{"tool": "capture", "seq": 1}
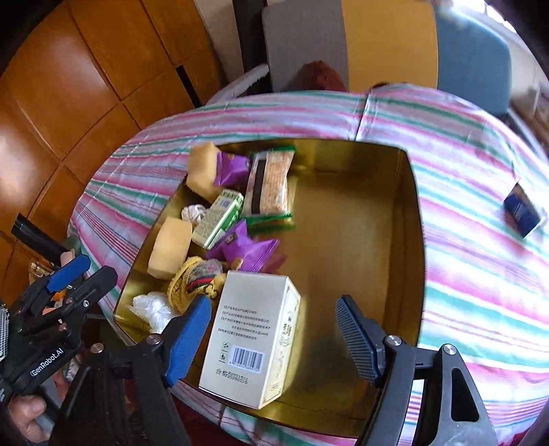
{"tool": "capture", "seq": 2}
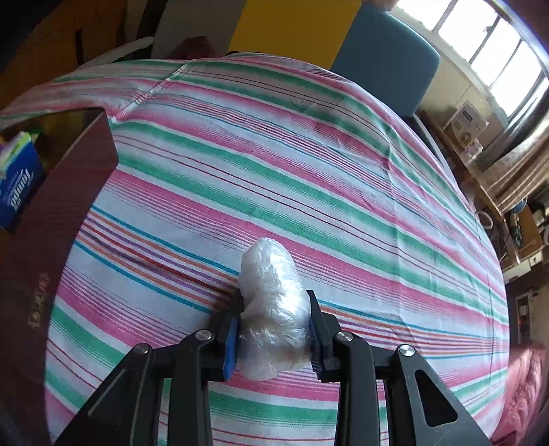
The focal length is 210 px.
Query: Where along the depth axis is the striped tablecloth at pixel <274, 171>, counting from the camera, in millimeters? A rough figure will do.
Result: 187 mm
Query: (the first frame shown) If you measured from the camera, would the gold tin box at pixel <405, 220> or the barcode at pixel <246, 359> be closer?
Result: the barcode
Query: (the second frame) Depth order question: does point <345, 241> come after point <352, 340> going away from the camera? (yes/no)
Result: yes
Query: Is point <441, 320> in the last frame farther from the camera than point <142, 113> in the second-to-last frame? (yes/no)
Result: no
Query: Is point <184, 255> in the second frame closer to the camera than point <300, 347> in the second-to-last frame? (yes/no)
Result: yes
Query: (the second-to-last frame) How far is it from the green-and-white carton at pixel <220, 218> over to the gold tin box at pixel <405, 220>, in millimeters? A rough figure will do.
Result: 201 mm
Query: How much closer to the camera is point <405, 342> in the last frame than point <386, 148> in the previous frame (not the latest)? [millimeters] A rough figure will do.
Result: 56 mm
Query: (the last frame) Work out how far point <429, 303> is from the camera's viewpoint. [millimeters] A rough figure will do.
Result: 176 mm
